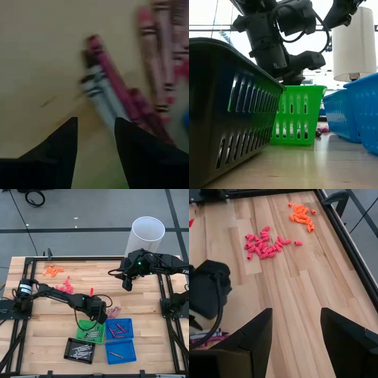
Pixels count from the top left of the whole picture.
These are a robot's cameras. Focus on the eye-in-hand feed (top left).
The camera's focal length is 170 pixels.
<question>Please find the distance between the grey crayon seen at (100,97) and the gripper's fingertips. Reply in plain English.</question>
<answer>The gap is 0.9 inches.</answer>
